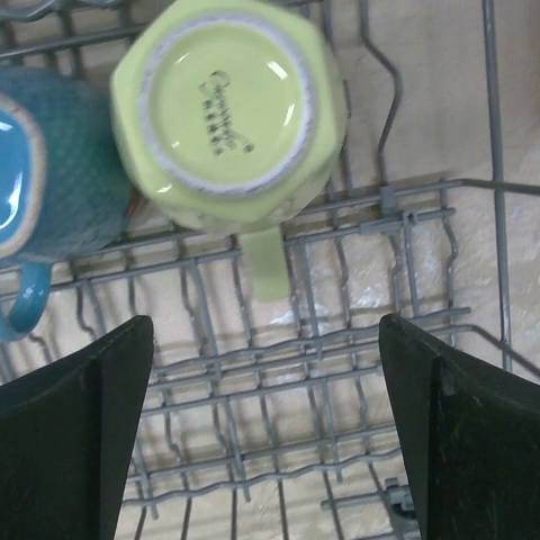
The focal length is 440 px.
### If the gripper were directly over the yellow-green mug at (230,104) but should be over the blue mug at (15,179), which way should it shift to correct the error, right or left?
left

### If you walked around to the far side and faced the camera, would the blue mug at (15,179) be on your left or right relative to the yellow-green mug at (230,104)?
right

